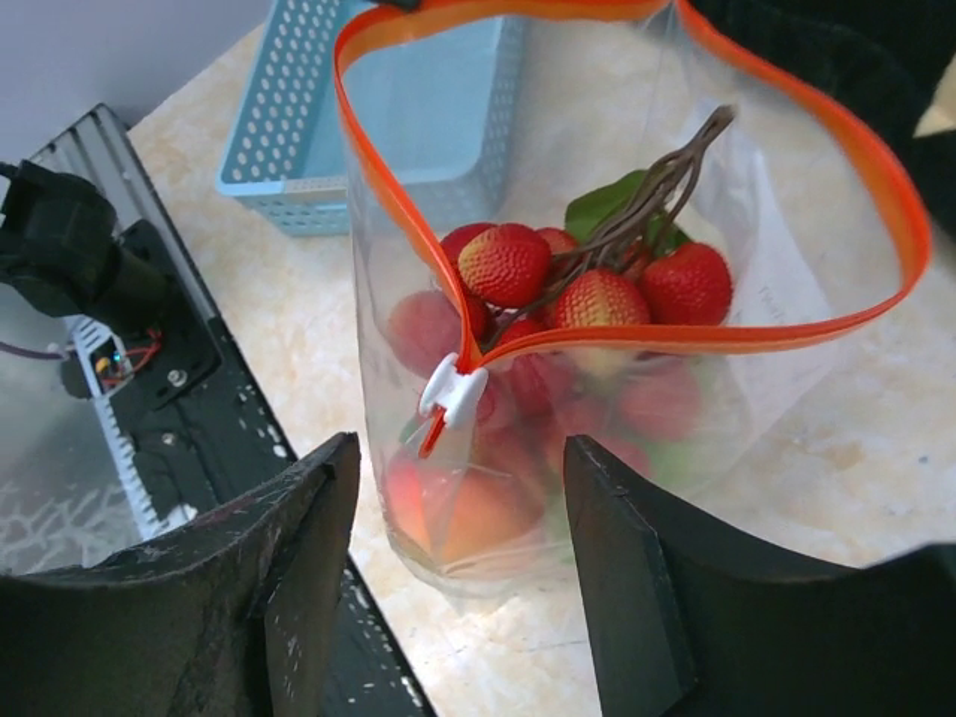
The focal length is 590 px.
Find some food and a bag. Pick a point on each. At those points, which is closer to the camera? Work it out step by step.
Food: pixel (684, 284), depth ~ 22.9 cm
Bag: pixel (811, 215), depth ~ 37.9 cm
Compare the depths: 22.9 < 37.9
Closer: food
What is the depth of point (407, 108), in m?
0.514
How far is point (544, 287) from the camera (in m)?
0.241
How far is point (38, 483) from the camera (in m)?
0.481
